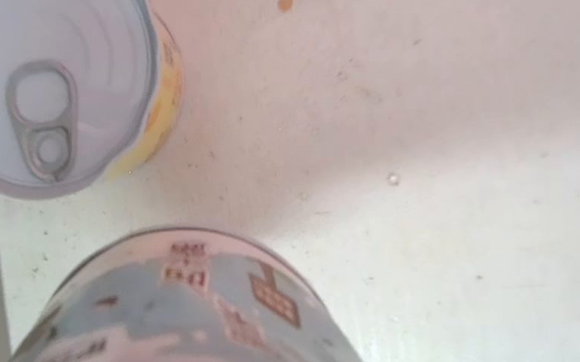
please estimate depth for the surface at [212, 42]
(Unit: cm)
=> roughly 19.9 cm
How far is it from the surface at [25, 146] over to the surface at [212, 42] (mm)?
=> roughly 89 mm
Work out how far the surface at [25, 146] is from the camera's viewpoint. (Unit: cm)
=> roughly 13.6 cm
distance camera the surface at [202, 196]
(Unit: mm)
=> roughly 203 mm
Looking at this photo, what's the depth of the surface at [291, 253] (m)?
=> roughly 0.209 m
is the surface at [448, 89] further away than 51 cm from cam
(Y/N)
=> N
